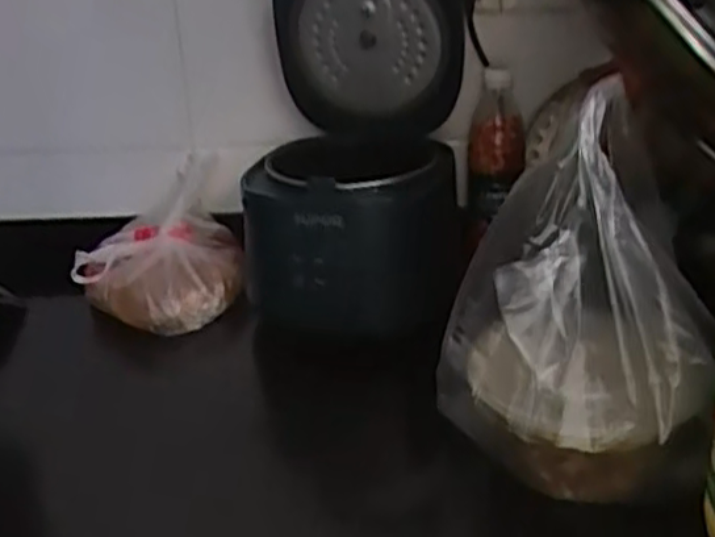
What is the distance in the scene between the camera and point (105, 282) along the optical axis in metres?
0.86

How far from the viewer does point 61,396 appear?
91.2cm

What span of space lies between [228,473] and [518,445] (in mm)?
392

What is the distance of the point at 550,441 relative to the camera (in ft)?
1.88

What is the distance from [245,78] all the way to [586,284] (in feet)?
1.84

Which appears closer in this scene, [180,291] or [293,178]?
[293,178]

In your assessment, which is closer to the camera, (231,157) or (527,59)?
(527,59)

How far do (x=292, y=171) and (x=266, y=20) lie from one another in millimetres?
183

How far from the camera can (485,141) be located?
0.83 m

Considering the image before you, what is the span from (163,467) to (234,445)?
84mm

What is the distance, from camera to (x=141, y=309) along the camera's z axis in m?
0.85

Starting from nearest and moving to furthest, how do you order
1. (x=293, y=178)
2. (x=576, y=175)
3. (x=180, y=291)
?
1. (x=576, y=175)
2. (x=293, y=178)
3. (x=180, y=291)

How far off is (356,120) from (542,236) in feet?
1.08

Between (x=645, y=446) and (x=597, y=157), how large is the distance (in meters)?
0.20

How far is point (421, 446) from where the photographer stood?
0.85 m

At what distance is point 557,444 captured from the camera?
1.872 ft

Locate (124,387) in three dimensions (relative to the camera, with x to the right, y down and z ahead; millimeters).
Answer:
(-239, 122, 897)

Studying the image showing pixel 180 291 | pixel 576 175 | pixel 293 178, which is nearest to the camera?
pixel 576 175

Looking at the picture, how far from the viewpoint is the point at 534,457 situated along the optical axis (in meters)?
0.61

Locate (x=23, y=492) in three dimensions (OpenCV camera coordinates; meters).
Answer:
(-0.355, 0.238, 0.933)

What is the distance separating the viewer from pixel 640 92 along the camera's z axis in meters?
0.64

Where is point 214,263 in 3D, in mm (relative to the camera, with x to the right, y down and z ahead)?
(-146, -5, 894)

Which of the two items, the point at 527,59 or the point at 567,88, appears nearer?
the point at 527,59
